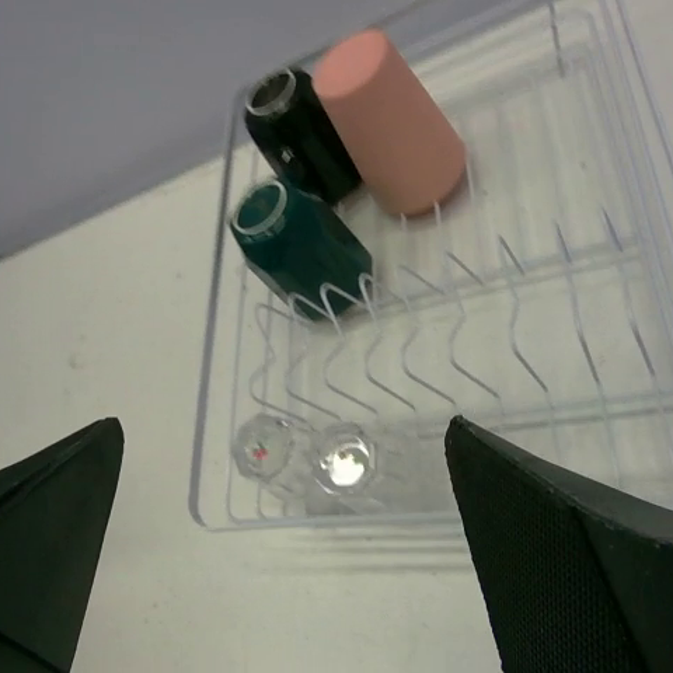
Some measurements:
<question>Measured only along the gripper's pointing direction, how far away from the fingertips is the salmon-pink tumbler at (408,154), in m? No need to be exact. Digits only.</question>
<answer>0.30</answer>
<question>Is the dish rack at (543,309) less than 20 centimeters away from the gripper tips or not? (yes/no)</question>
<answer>No.</answer>
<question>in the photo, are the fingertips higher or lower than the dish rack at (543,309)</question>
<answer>Lower.</answer>
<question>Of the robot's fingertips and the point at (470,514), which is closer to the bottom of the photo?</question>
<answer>The point at (470,514).</answer>
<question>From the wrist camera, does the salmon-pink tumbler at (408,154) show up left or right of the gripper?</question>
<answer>right</answer>
